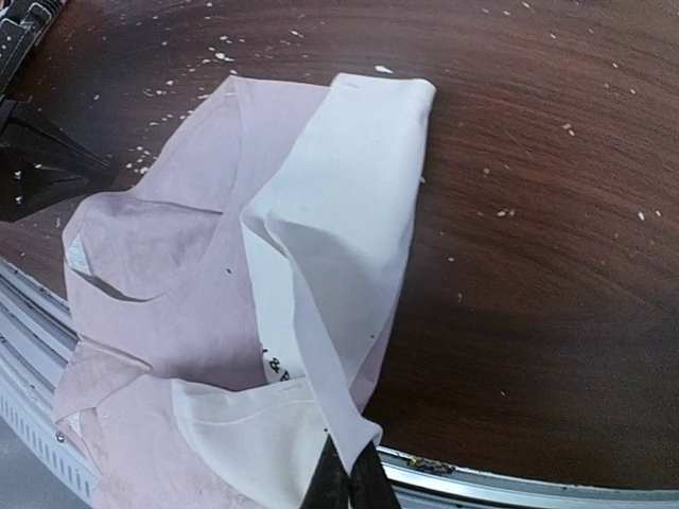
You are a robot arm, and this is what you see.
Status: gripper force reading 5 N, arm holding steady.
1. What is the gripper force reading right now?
5 N
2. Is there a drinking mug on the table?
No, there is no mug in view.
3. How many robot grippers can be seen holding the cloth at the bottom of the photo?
One gripper is at the cloth along the bottom edge.
4. Depth of the spot at pixel (350, 223) from the viewer? Tell me briefly.
About 155 millimeters.
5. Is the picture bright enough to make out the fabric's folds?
Yes, the light is good enough to see the folds in the fabric clearly.
